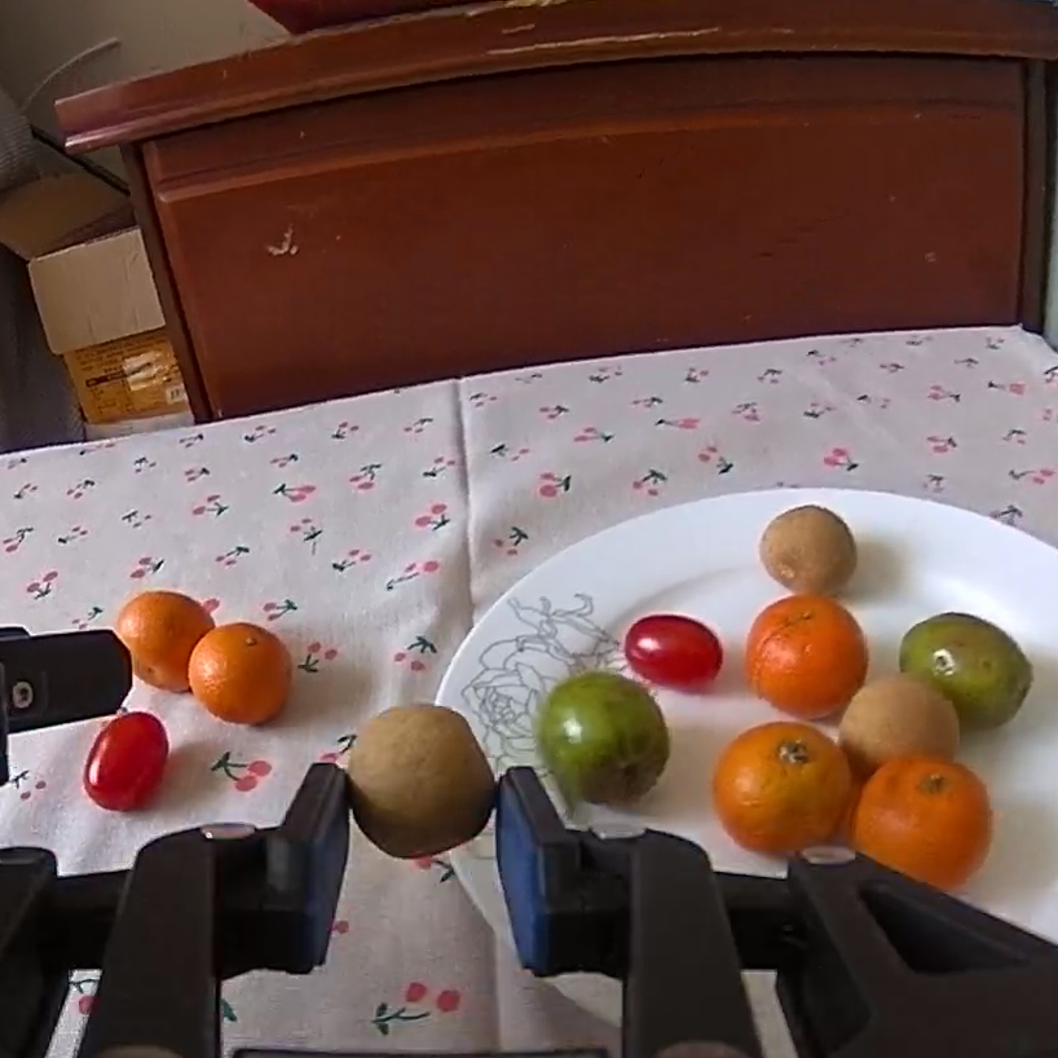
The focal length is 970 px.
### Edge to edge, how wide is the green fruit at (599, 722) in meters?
~0.030 metres.

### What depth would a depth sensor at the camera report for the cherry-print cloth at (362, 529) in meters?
~0.353 metres.

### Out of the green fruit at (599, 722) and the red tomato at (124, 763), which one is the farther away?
The red tomato.

